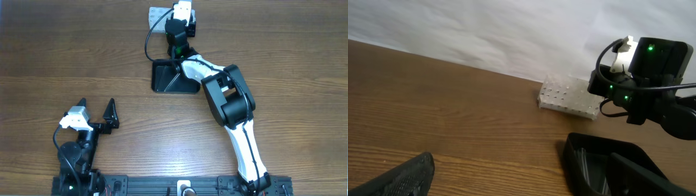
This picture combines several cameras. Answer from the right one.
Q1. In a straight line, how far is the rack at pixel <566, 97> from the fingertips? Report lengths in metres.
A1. 0.432

